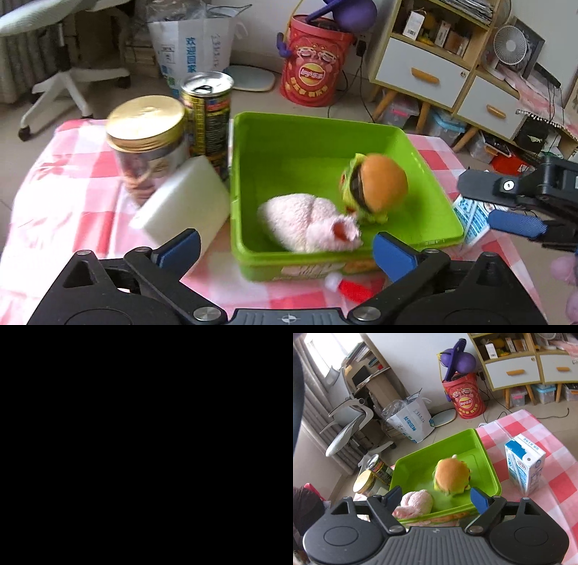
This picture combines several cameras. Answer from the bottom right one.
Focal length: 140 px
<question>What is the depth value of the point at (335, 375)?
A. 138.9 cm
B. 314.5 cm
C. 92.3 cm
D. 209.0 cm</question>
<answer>C</answer>
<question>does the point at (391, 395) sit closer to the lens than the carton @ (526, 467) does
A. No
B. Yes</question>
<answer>A</answer>
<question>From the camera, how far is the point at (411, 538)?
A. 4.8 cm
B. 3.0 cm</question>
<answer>A</answer>
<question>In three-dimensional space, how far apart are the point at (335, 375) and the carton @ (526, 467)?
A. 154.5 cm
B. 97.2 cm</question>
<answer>A</answer>
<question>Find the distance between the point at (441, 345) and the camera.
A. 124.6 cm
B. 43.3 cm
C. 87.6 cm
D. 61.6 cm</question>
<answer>C</answer>
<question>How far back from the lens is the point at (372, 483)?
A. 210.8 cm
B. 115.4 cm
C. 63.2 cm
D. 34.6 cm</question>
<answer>D</answer>
